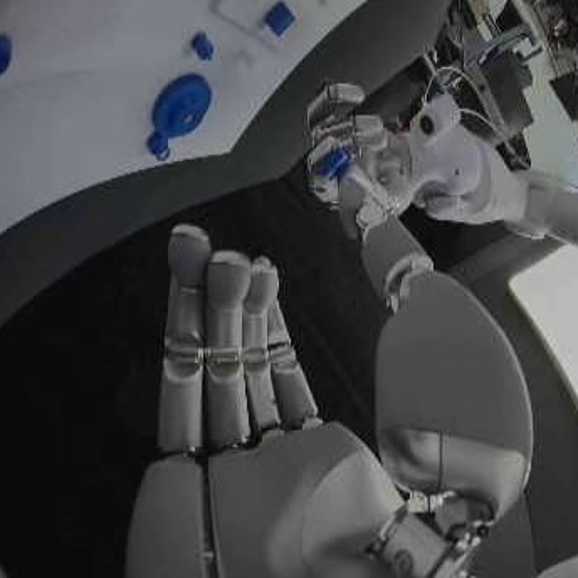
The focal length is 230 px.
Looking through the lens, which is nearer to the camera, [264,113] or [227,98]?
[227,98]

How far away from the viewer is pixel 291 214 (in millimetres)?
1420

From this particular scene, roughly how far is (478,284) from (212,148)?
362.1 cm

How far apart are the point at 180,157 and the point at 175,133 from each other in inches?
3.32

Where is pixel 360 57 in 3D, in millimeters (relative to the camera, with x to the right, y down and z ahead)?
(118, -346, 323)

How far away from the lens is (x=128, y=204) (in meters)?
0.254

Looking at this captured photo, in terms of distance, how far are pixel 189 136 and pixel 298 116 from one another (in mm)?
266

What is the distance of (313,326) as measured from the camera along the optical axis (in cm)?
125.9

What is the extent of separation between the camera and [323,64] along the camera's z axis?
0.287 metres

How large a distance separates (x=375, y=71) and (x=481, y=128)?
102.7cm

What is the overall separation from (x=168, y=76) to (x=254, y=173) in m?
0.424

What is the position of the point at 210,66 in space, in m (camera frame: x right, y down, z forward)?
(-0.079, -0.165, 0.169)

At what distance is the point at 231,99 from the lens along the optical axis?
0.236 metres

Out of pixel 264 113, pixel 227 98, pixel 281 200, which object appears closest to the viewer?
pixel 227 98

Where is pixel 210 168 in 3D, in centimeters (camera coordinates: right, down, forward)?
(-13.9, -16.5, 36.5)

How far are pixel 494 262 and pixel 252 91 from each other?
3.752m

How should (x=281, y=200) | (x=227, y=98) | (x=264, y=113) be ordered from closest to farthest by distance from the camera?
(x=227, y=98), (x=264, y=113), (x=281, y=200)

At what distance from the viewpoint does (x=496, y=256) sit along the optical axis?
8.076ft

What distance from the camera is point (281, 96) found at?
1.010 feet

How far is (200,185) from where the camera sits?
0.390 metres

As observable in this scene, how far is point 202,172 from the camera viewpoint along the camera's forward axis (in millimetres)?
353
